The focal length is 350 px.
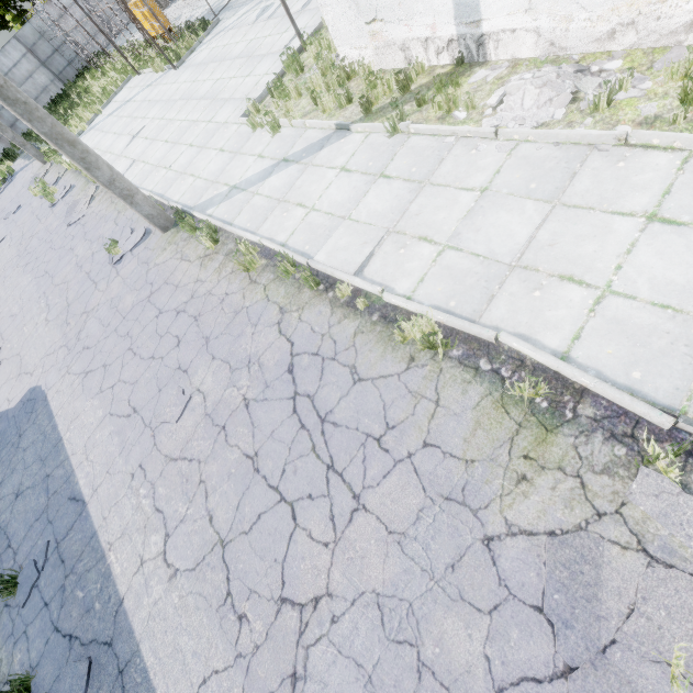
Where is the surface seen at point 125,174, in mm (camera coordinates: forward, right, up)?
(12626, -7912, 6181)

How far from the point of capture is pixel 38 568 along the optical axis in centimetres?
576

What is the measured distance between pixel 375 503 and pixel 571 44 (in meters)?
7.23

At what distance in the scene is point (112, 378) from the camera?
7.29m

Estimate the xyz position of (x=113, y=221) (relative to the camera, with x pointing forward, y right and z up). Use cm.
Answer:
(1114, -736, 396)

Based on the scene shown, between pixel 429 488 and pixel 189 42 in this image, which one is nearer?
pixel 429 488

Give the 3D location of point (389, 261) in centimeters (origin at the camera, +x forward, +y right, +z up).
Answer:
(530, 65, 127)

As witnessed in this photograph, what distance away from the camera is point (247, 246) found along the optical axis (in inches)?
264

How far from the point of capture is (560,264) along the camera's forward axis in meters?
4.11

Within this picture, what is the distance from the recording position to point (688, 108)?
13.4 feet

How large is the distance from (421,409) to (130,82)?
2441 cm

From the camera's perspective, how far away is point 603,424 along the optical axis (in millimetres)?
3270

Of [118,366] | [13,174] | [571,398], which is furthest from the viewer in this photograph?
[13,174]

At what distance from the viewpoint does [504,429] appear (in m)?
3.62

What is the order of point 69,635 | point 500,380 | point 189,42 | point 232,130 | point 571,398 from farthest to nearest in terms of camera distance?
point 189,42 > point 232,130 > point 69,635 > point 500,380 > point 571,398

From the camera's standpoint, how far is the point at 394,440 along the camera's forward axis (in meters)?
4.08

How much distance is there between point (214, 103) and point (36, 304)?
339 inches

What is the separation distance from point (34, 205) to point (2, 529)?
1630cm

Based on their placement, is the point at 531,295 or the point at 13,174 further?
the point at 13,174

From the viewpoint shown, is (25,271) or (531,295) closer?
(531,295)

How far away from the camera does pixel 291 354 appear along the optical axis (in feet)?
17.6

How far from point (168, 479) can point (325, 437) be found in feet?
9.04

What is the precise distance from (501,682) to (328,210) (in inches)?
259
